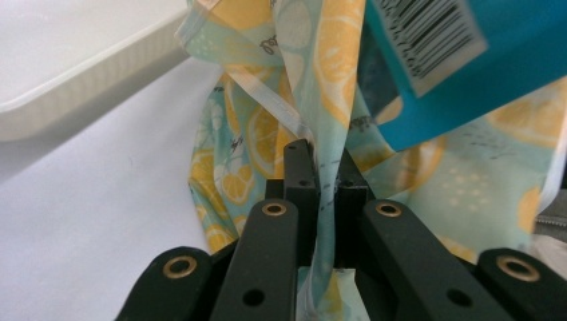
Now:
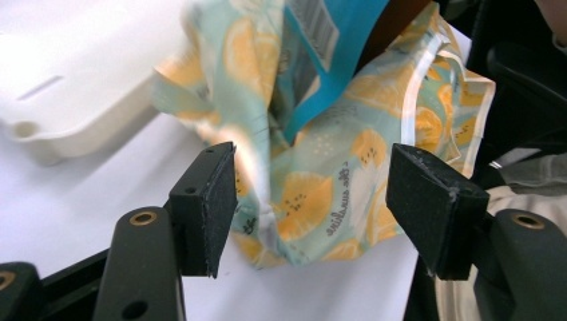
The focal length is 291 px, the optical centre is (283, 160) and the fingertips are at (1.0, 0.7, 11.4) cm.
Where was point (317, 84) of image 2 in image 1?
[397, 109]
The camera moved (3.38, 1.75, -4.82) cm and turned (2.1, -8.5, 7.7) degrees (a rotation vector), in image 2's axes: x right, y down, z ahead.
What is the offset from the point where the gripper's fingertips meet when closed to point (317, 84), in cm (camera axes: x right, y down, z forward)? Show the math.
In image 1: (397, 109)
Lens distortion: small
With the camera's turn undone = (397, 109) rotated by (-2.1, 8.5, -7.7) degrees = (441, 98)
Disparity in x = 441 − 317 = 124 px
Pixels from centre = 441 − 283 = 158 px
Depth = (focal length × move right − pixels from centre × move ahead) / disparity = (291 × 3.38 − 158 × (-4.82)) / 124 = (983.58 − (-761.56)) / 124 = 1745.14 / 124 = 14.1 cm
Right of the camera = (x − centre x) × depth / focal length = (317 − 283) × 14.1 / 291 = 1.6 cm
Down from the camera = (y − centre y) × depth / focal length = (84 − 160) × 14.1 / 291 = -3.7 cm
From the fingertips = (right, down, depth) − fingertips = (1.6, -3.7, 14.1) − (1.0, 0.7, 11.4) = (0.6, -4.4, 2.7) cm
If I closed now, would that point be between the fingertips? no
